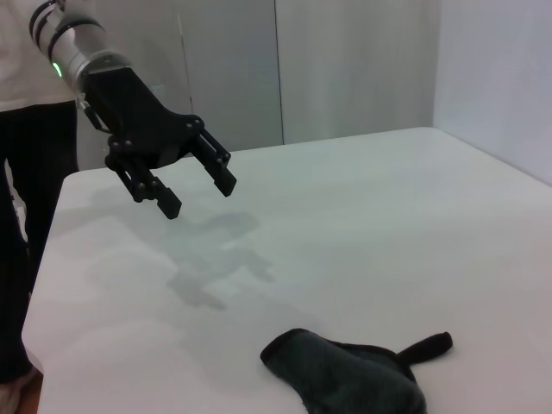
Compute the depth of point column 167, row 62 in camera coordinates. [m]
1.75 metres
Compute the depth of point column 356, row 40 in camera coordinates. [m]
1.31 metres
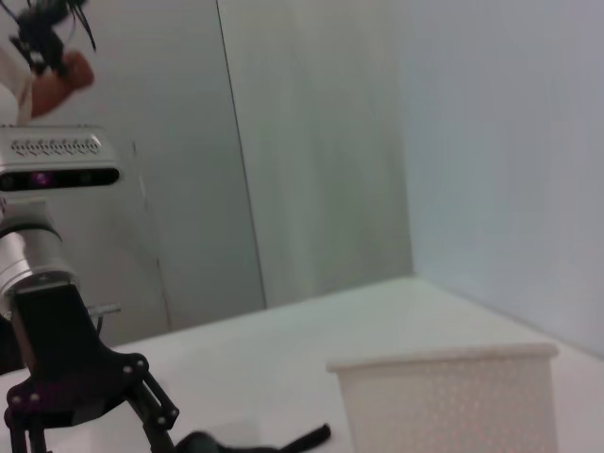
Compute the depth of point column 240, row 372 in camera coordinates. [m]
0.63 metres
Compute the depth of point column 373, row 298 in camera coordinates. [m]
0.81 metres
